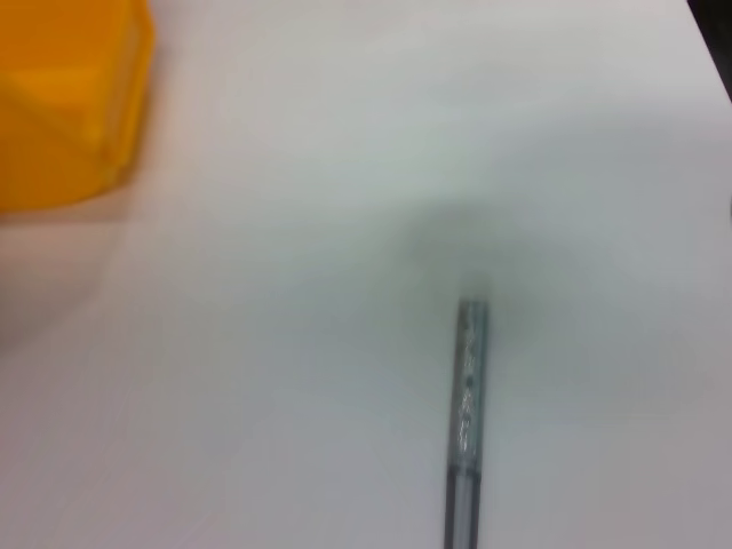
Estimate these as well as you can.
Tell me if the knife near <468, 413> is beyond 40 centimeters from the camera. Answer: No.
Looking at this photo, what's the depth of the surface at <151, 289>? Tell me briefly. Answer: 36.3 centimeters or so.
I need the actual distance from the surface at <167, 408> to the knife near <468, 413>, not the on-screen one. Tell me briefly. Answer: About 13.9 centimeters, straight-line.
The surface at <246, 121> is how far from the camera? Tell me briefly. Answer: Close to 42.6 centimeters.
